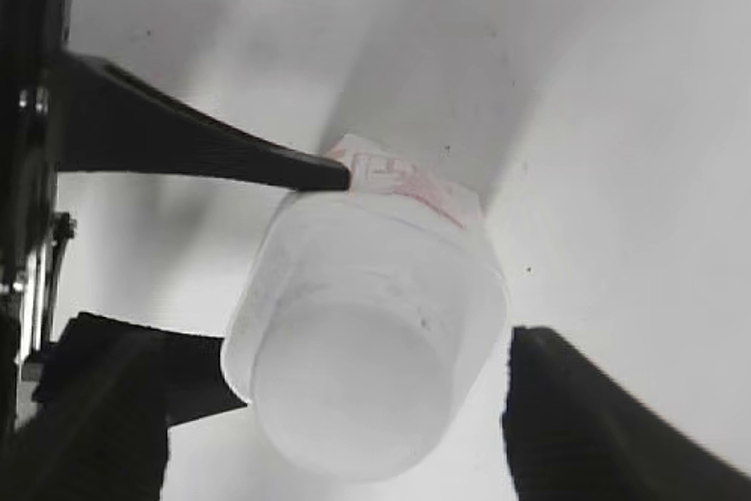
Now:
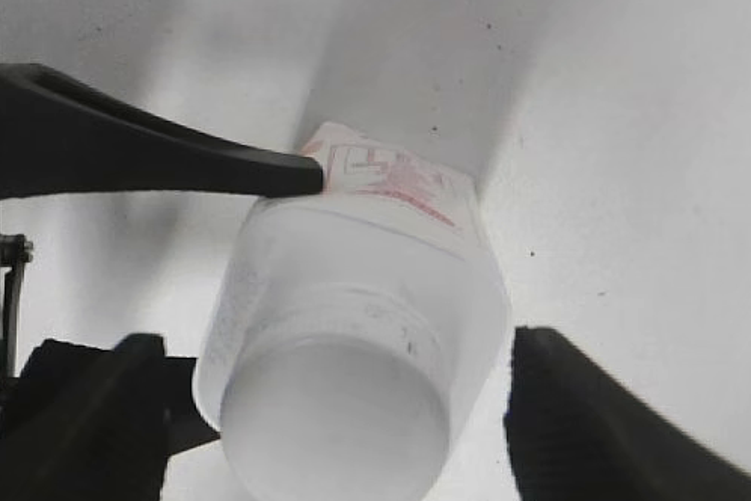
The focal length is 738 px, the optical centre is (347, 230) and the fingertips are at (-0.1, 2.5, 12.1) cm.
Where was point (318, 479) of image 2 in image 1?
[334, 432]
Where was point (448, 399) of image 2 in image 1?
[452, 373]
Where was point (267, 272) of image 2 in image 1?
[298, 254]
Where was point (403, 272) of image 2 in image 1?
[417, 262]
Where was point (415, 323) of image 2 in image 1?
[428, 305]
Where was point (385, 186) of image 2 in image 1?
[403, 189]
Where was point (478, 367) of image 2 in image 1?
[479, 349]
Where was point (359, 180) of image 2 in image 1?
[380, 183]
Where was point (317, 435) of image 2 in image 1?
[336, 393]
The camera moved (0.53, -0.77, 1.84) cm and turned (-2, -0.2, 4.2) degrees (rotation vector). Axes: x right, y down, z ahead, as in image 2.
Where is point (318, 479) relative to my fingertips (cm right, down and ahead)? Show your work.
In image 1: (334, 432)
Lens distortion: small
Corrected for the turn = (334, 432) rotated by (2, 0.2, -4.2) degrees = (350, 405)
Disparity in y = 405 − 479 = -74 px
Pixels from centre = 405 − 230 = 175 px
Depth = (focal length × move down − pixels from centre × move ahead) / disparity = (738 × (-0.77) − 175 × 1.84) / (-74) = (-568.26 − 322) / (-74) = -890.26 / (-74) = 12.0 cm
Right of the camera = (x − centre x) × depth / focal length = (318 − 347) × 12.0 / 738 = -0.5 cm
Down from the camera = (y − centre y) × depth / focal length = (479 − 230) × 12.0 / 738 = 4.0 cm
From the fingertips = (right, down, depth) − fingertips = (-0.5, 4.0, 12.0) − (-0.1, 2.5, 12.1) = (-0.4, 1.5, -0.1) cm
Between the fingers? maybe
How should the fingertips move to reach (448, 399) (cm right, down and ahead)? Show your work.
In image 1: (452, 373)
Lens distortion: small
Corrected for the turn = (452, 373) rotated by (2, 0.2, -4.2) degrees = (463, 338)
Disparity in y = 338 − 399 = -61 px
Pixels from centre = 338 − 230 = 108 px
Depth = (focal length × move down − pixels from centre × move ahead) / disparity = (738 × (-0.77) − 108 × 1.84) / (-61) = (-568.26 − 198.72) / (-61) = -766.98 / (-61) = 12.6 cm
Right of the camera = (x − centre x) × depth / focal length = (448 − 347) × 12.6 / 738 = 1.7 cm
Down from the camera = (y − centre y) × depth / focal length = (399 − 230) × 12.6 / 738 = 2.9 cm
From the fingertips = (right, down, depth) − fingertips = (1.7, 2.9, 12.6) − (-0.1, 2.5, 12.1) = (1.8, 0.4, 0.5) cm
Between the fingers? yes
